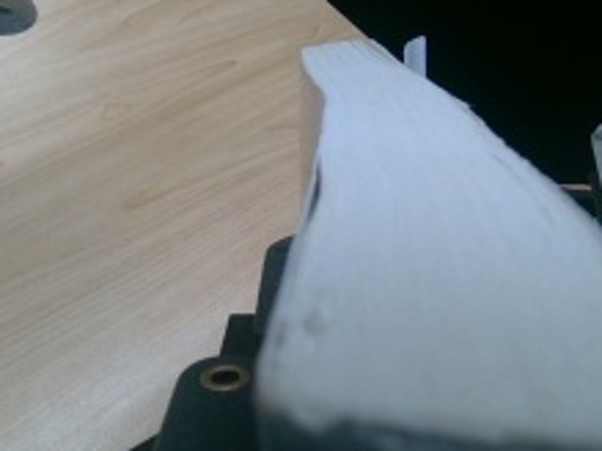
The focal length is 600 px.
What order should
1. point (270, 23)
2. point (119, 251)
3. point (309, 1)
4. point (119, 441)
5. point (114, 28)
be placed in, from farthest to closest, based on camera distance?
point (309, 1)
point (270, 23)
point (114, 28)
point (119, 251)
point (119, 441)

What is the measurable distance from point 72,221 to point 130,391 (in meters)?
0.092

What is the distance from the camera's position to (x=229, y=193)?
0.344 metres

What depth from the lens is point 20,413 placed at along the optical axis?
0.763 feet

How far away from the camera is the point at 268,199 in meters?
0.353

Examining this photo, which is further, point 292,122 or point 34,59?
point 292,122

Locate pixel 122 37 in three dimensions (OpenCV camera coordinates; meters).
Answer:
(-0.115, -0.121, 0.387)

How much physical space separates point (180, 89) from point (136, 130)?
0.166ft

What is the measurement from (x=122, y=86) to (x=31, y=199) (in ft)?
0.334

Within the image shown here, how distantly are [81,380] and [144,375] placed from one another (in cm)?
2.6

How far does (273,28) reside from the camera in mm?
460

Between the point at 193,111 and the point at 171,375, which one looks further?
the point at 193,111

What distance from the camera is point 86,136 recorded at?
0.328 metres

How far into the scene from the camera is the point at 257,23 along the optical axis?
456 millimetres

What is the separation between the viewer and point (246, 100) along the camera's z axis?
0.397 meters

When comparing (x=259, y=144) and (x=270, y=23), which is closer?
(x=259, y=144)

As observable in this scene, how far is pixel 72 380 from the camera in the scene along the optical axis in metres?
0.248

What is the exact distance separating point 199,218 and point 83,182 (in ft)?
0.203

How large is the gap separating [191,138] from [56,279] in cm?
12.3

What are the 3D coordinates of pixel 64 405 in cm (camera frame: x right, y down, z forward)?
(-9.7, 7.4, 24.1)

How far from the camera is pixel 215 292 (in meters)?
0.301

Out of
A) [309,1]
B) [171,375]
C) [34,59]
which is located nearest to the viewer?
[171,375]

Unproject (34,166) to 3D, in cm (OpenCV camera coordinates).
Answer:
(-13.5, -3.0, 30.3)
